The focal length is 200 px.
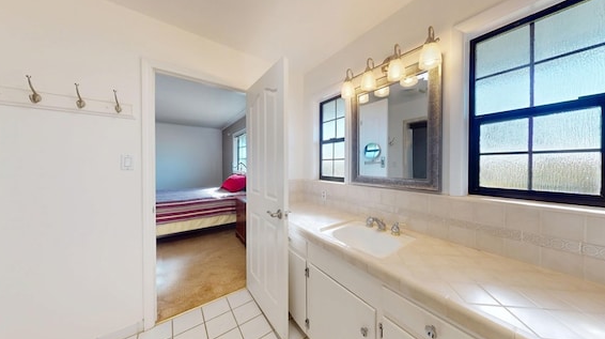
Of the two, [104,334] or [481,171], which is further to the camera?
[104,334]

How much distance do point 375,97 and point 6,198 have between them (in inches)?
95.7

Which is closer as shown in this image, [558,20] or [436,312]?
[436,312]

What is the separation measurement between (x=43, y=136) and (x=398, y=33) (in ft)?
7.85

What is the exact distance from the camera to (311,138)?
2.41 metres

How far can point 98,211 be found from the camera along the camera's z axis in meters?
1.47

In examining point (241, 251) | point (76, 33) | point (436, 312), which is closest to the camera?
point (436, 312)

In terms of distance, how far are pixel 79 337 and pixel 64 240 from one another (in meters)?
0.65

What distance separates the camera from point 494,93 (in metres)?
1.07

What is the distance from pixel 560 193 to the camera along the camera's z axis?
87 centimetres

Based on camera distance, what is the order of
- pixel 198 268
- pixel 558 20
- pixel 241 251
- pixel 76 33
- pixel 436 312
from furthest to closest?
pixel 241 251
pixel 198 268
pixel 76 33
pixel 558 20
pixel 436 312

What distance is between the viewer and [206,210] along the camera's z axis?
3364 mm

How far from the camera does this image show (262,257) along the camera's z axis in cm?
170

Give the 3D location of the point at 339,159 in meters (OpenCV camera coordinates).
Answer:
(0.41, -0.11, 2.14)

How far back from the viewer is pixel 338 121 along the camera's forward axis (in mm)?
2120

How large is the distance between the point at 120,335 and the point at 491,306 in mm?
2203

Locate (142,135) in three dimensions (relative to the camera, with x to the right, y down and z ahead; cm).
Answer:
(-115, -25, 156)

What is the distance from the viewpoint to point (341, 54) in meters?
1.96

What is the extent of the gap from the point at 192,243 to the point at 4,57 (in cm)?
266

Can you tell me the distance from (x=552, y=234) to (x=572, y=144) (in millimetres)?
410

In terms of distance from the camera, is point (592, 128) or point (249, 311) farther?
point (249, 311)

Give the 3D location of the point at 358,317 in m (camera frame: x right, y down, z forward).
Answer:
(0.28, 0.72, 1.00)

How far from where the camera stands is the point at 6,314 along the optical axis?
1.29 m
